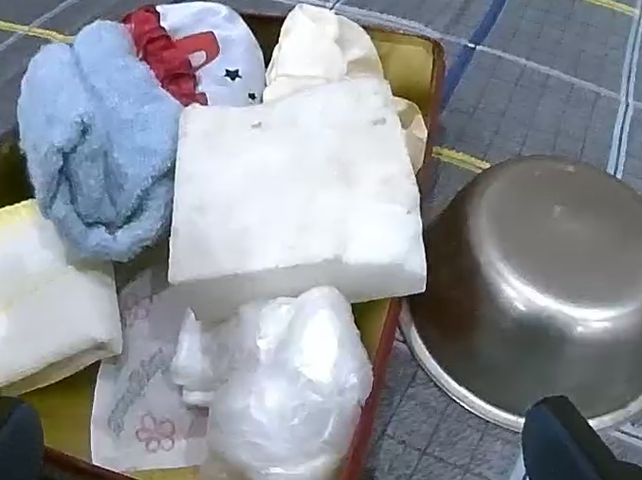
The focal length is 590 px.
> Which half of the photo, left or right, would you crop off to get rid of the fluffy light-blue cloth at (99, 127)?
left
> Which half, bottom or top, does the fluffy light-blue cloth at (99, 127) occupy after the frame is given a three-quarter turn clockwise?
bottom
